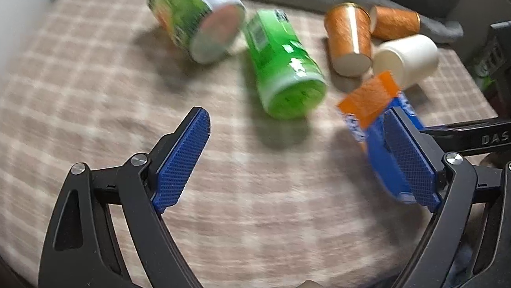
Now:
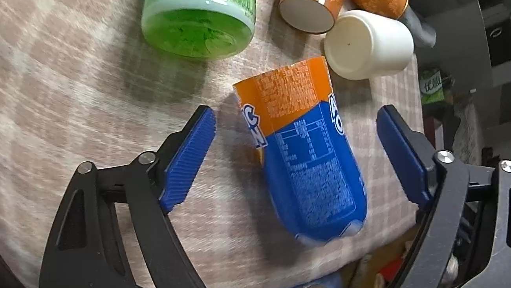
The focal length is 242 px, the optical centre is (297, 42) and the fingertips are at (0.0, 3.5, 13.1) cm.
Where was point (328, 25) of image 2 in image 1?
[368, 64]
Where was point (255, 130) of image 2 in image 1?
[358, 129]
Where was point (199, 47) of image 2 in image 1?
[300, 107]
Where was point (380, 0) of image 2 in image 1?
[399, 27]
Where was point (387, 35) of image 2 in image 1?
[410, 50]
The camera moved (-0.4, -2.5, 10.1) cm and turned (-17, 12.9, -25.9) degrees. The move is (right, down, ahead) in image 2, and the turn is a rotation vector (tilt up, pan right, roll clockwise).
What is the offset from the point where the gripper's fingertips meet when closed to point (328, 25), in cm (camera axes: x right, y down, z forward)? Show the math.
Same point in image 1: (368, 64)
Lens distortion: too large to triangulate
Depth by eye ≈ 21.6 cm
Right of the camera = (x - centre x) * depth / focal length = (328 - 297) * 21.6 / 242 = 2.8 cm
Down from the camera = (y - centre y) * depth / focal length = (25 - 42) * 21.6 / 242 = -1.5 cm
Offset = (right, down, depth) - fingertips = (2.8, -1.5, 21.6) - (0.0, 3.5, 13.1) = (2.8, -5.0, 8.5) cm
Between the fingers? no
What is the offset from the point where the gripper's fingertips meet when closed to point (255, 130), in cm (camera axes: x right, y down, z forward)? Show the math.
Same point in image 1: (358, 129)
Lens distortion: too large to triangulate
Depth by eye ≈ 13.5 cm
Right of the camera ≈ -2.4 cm
Down from the camera ≈ 5.1 cm
Offset = (right, down, depth) - fingertips = (-2.4, 5.1, 13.5) - (0.0, 3.5, 13.1) = (-2.4, 1.6, 0.4) cm
Between the fingers? maybe
